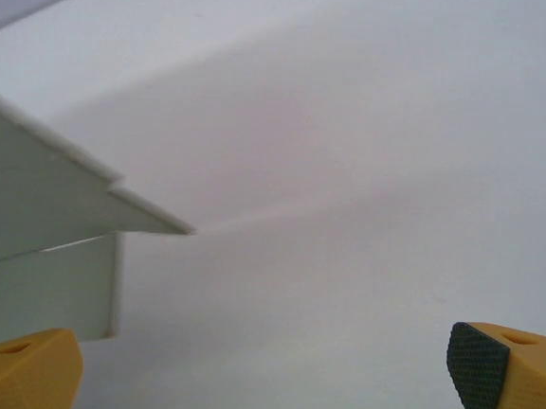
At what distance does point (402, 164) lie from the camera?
0.760 feet

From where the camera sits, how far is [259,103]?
27.9cm

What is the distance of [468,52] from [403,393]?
219mm

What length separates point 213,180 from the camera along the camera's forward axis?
10.37 inches

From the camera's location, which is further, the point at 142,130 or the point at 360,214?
the point at 142,130

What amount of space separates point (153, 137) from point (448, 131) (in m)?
0.215

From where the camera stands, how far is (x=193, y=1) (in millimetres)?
348

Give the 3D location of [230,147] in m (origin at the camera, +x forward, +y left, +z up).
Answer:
(0.271, 0.031, 0.042)

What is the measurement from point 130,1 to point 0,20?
0.184 meters

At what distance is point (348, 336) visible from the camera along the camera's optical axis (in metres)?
0.202

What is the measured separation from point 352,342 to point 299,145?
0.131 meters

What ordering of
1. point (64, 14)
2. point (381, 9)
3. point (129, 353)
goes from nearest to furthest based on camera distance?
point (129, 353)
point (381, 9)
point (64, 14)

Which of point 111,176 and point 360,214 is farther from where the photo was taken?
point 111,176

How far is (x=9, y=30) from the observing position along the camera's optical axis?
1.362 feet

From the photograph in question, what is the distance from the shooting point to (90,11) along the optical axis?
1.270 ft

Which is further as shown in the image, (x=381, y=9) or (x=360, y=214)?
(x=381, y=9)

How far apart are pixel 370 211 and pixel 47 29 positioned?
0.398 metres

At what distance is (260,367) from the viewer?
20.7cm

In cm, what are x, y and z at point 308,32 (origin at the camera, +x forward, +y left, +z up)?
(29.4, -2.8, 13.7)

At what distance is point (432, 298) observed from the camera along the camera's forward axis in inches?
7.80

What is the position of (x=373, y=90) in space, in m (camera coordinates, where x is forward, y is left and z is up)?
(0.258, -0.070, 0.079)

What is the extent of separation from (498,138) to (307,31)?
0.163m

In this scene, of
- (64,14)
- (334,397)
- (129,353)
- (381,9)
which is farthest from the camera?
(64,14)
